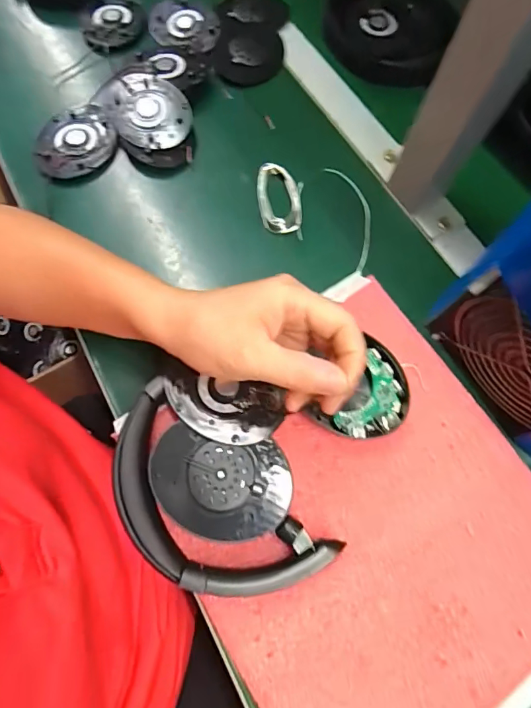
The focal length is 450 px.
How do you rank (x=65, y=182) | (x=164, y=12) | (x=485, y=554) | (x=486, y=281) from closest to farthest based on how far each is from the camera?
(x=486, y=281)
(x=485, y=554)
(x=65, y=182)
(x=164, y=12)

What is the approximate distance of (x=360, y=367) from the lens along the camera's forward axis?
25.0 centimetres

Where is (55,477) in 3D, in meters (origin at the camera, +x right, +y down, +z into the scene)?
(-0.136, 0.078, 0.308)

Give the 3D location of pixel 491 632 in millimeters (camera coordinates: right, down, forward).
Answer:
(141, 171, 308)

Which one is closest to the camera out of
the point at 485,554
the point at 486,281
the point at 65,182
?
the point at 486,281

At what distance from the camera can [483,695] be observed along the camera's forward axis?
0.298 m

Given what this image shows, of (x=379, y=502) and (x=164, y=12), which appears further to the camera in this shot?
(x=164, y=12)

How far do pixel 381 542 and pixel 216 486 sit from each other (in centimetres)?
11.7

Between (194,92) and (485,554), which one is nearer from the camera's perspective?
(485,554)

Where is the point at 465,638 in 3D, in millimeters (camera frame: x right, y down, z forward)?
(124, 173, 306)

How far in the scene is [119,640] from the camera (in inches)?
14.26

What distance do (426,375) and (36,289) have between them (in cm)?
28.8

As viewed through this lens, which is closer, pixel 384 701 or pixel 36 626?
pixel 36 626

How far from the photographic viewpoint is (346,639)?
0.303m

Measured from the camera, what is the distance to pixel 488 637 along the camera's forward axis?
30.7cm

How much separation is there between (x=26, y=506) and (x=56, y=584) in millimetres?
47

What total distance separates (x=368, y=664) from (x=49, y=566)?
0.650 feet

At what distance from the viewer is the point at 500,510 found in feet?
1.069

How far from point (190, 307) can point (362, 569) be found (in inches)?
7.95

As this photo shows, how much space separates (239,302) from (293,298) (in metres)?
0.031

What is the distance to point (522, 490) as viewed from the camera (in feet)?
1.078

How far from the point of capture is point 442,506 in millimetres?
325

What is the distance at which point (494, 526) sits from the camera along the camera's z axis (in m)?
0.322
